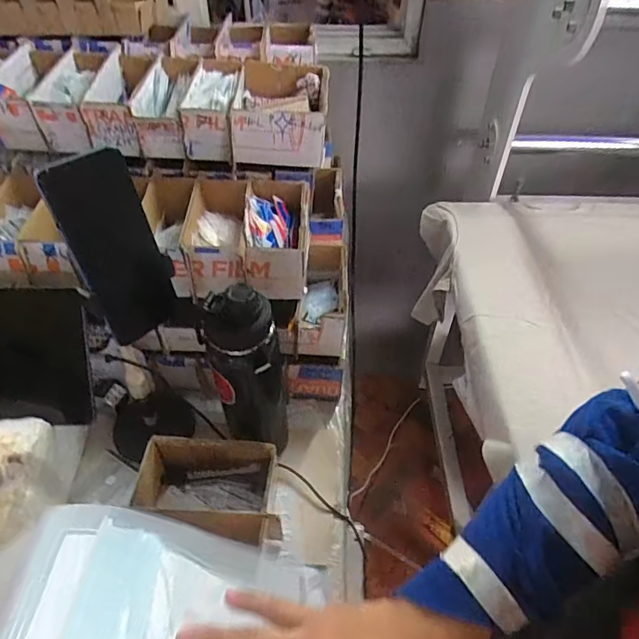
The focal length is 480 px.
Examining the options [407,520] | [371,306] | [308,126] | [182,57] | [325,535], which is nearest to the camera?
[325,535]

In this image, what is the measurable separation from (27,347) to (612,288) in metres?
0.81

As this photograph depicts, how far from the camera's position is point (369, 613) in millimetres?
302

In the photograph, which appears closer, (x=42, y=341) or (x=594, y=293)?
(x=42, y=341)

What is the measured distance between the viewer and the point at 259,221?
2.058 ft

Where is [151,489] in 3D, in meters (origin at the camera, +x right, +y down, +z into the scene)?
(-0.199, 0.202, 0.555)

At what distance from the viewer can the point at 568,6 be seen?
619 millimetres

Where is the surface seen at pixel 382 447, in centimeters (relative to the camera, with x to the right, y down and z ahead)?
(20.9, 42.7, 155.8)

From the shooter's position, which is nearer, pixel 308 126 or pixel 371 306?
pixel 308 126

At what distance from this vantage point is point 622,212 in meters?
0.83

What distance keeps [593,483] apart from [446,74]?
1023mm

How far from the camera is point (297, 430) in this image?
0.69 m

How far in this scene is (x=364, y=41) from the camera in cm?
96.3

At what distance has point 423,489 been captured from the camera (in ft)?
4.66

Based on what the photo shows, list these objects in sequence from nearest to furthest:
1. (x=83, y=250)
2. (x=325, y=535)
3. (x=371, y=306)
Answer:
(x=83, y=250) → (x=325, y=535) → (x=371, y=306)

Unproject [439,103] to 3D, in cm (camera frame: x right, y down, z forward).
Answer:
(29.4, -52.2, 120.2)

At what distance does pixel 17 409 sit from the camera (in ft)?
2.02

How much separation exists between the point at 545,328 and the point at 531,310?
3.4 cm

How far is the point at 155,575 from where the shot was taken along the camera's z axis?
380 mm

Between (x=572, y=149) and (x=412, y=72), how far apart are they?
37.0cm

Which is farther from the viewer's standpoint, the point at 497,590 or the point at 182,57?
the point at 182,57

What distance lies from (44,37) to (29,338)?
0.51 m

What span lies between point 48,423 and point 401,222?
941 millimetres
